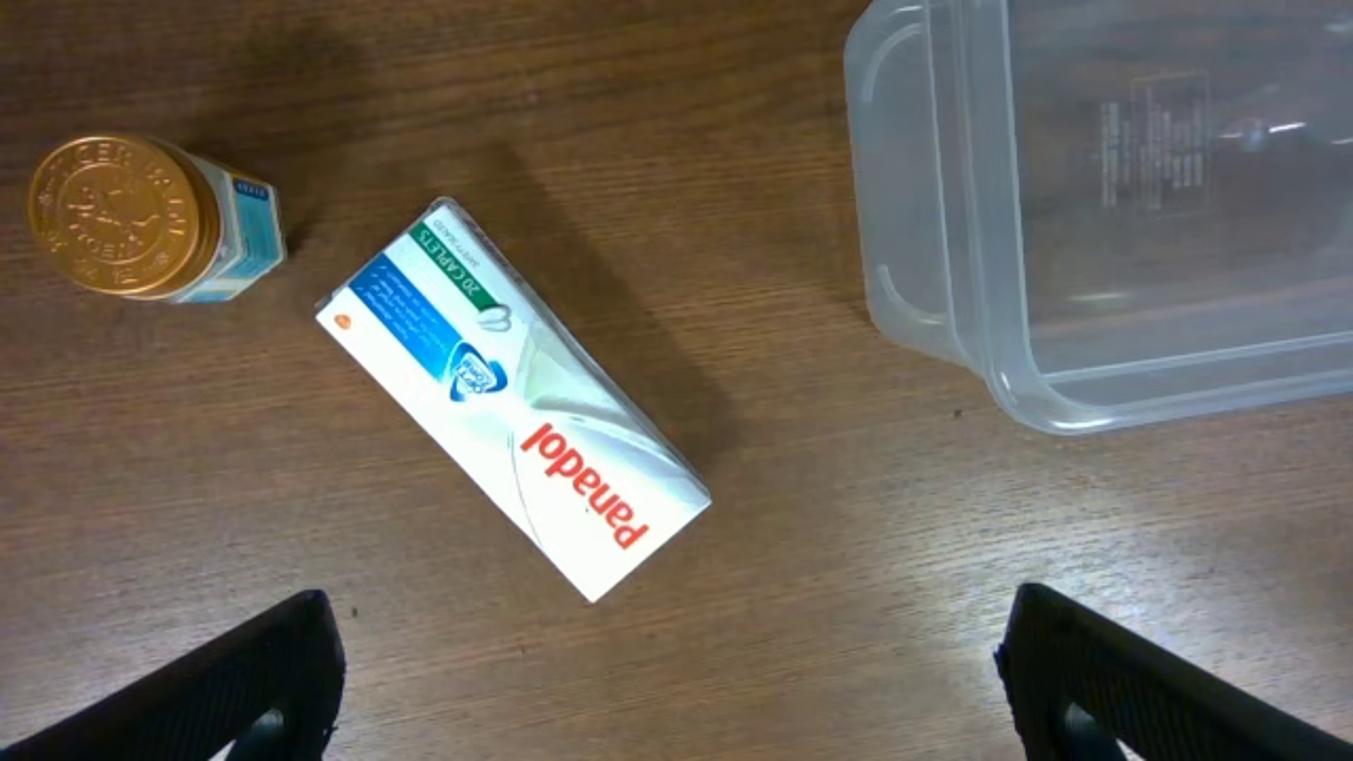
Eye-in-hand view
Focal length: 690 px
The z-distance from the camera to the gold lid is 0.164 m.
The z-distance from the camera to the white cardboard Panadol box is 0.197 m.
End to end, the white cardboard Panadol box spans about 0.119 m.
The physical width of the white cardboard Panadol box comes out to 0.050 m.
